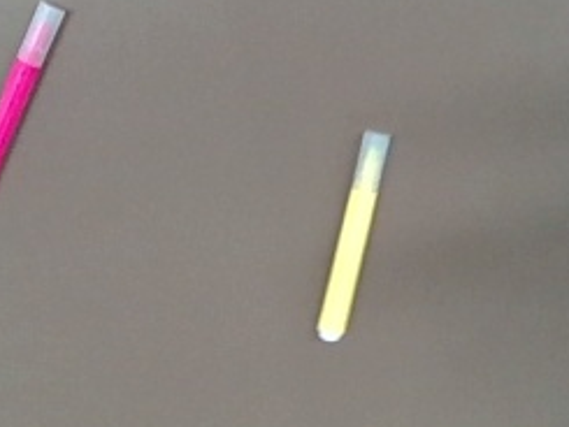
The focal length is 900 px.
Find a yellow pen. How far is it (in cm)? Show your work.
Location: (356, 228)
Edges: (328, 342), (378, 132)
Span in the image = √((378 - 328)² + (342 - 132)²) = 216 px
Actual span ≈ 13.5 cm
Distance = focal length × actual span / span in the image = 900 × 13.5 / 216 = 56.2 cm
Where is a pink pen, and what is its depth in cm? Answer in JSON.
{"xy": [40, 35], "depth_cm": 51.9}
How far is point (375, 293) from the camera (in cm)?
56.3
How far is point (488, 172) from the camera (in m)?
0.54
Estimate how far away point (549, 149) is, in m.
0.54
